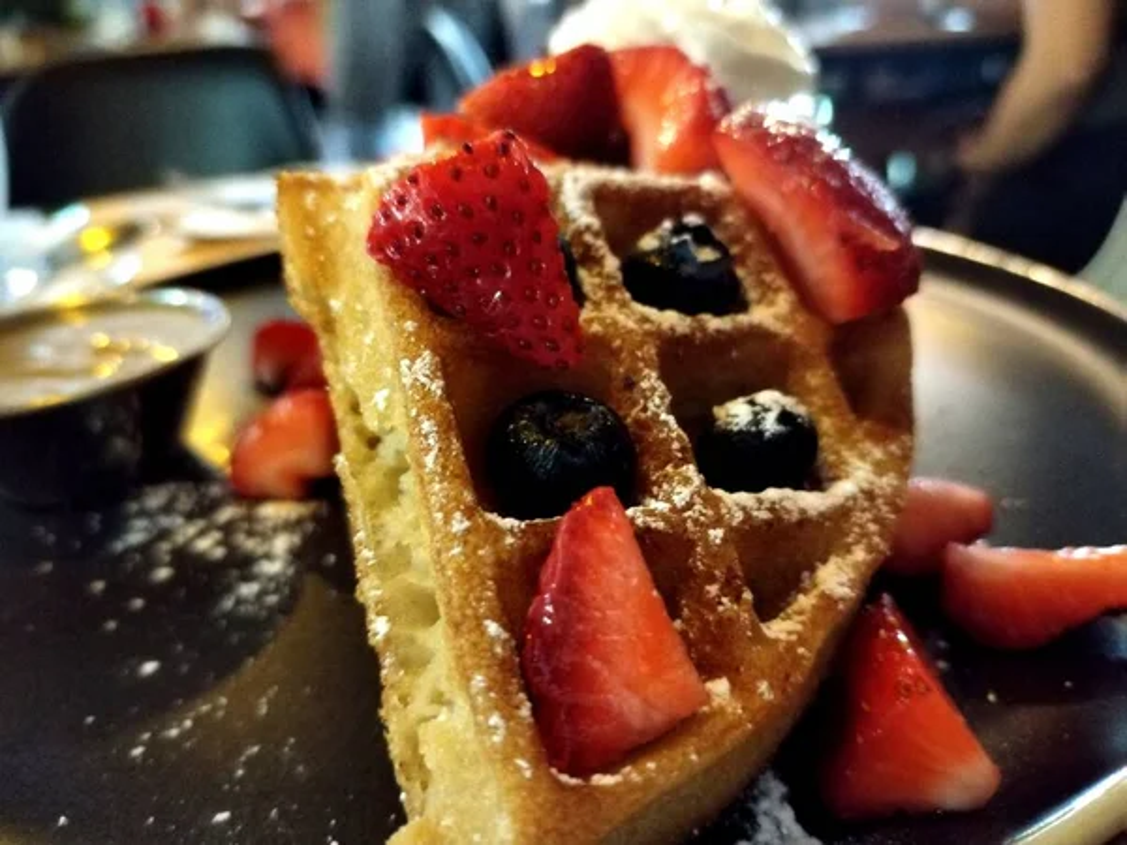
<question>Looking at this photo, what's the depth of the blueberry @ x=556, y=453 (cm)? Return JSON.</question>
<answer>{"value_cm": 19.3}</answer>
<question>What is the depth value of the strawberry @ x=602, y=645 (cm)? Return JSON.</question>
<answer>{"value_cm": 17.5}</answer>
<question>Is it more than 10 centimetres from the camera to the spot at x=483, y=613? Return JSON.</question>
<answer>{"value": true}</answer>
<question>If you stretched a string from the strawberry @ x=602, y=645 straight to the blueberry @ x=556, y=453, how long would it be (cm)? Return JSON.</question>
<answer>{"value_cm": 2.7}</answer>
<question>Say the depth of the spot at x=786, y=164. I need it in cm. Return JSON.</question>
<answer>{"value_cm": 22.9}</answer>
